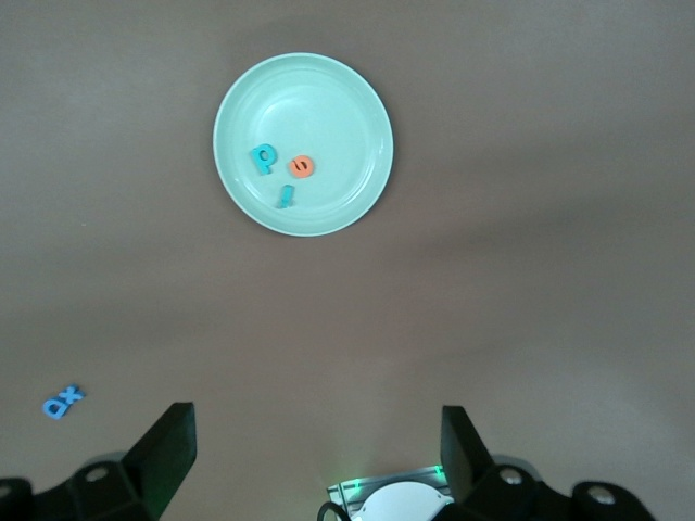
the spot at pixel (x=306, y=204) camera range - 50.9 cm
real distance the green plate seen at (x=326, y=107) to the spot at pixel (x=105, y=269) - 34.4 cm
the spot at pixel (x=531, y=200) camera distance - 52.2 cm
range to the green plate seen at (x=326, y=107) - 47.1 cm
